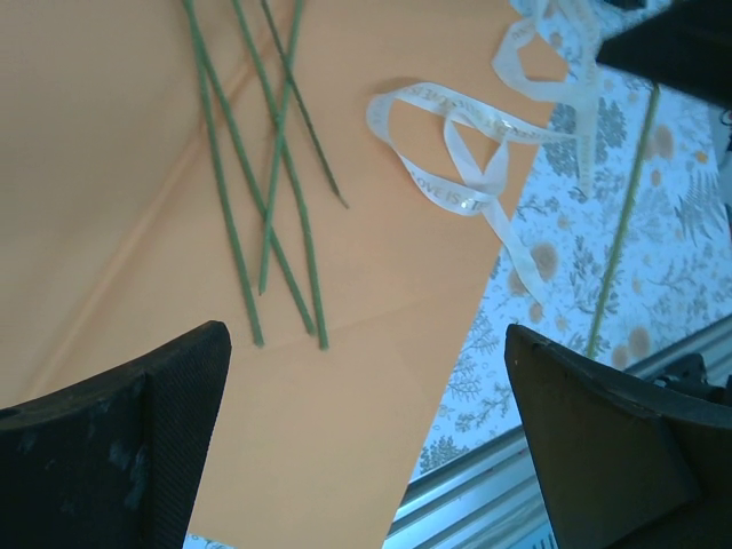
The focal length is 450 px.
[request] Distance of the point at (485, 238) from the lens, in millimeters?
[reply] Around 431 millimeters.
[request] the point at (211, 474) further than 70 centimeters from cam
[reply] nope
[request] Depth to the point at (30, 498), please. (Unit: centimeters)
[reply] Estimated at 6.3 centimeters.
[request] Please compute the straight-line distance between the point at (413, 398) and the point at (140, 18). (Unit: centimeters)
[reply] Best guess: 35.4 centimeters.
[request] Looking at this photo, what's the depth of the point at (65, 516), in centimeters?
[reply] Roughly 7.1 centimeters.
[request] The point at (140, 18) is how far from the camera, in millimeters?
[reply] Its depth is about 305 millimeters.
